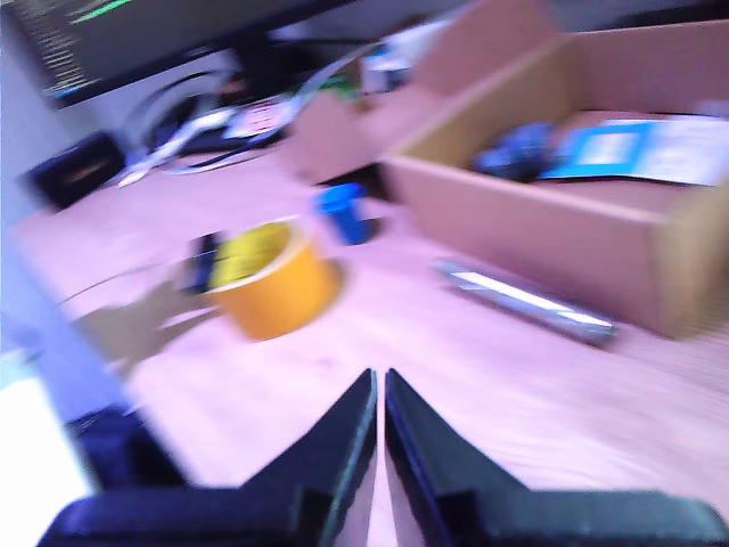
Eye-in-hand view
The distance from the camera to the surface at (131, 227) is 67.7 centimeters.
The distance between the camera and the surface at (553, 65) comes out to 42.3 centimeters.
The surface at (111, 135) lies at roughly 90.9 centimeters from the camera.
For the surface at (2, 166) versus the surface at (467, 82), closer to the camera is the surface at (467, 82).
The surface at (273, 158) lies at roughly 67.8 centimeters from the camera.
The estimated depth of the surface at (257, 178) from the camera is 64.4 centimeters.
